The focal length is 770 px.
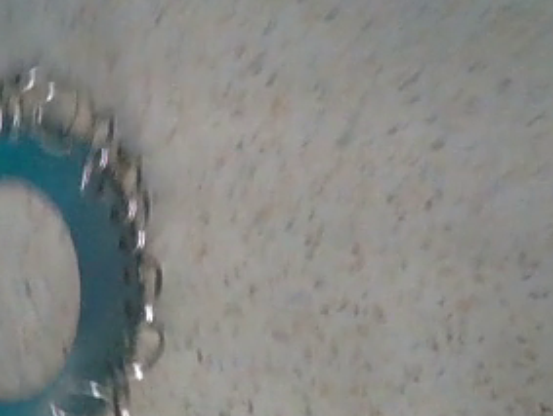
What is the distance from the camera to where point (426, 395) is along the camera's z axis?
21.8cm

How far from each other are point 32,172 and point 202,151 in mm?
78

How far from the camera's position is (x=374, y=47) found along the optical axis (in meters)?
0.233

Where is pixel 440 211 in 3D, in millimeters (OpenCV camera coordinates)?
(45, 1, 221)

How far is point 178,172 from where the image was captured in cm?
26.0

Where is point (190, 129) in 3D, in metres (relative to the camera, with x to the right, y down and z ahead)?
(-0.030, -0.026, 0.260)

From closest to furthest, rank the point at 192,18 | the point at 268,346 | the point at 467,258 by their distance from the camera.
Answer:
the point at 467,258 < the point at 268,346 < the point at 192,18

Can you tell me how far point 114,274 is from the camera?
0.269 meters

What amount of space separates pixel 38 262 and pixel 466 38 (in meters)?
0.171

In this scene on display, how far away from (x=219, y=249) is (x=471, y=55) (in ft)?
0.313

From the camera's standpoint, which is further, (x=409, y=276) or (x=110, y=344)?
(x=110, y=344)

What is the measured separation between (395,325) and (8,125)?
0.173 m

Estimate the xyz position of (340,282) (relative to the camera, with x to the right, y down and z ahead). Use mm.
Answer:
(19, 22, 232)

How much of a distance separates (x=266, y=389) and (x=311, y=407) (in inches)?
0.62

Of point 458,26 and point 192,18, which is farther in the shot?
point 192,18

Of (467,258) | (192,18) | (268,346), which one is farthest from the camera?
(192,18)

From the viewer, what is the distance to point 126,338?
0.264m

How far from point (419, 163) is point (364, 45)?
3.9 centimetres

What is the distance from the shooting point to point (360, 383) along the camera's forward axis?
0.743 ft

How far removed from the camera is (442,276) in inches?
8.62

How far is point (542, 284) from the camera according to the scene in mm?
207

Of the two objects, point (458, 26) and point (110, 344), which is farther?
point (110, 344)

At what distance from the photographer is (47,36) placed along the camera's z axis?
11.55 inches
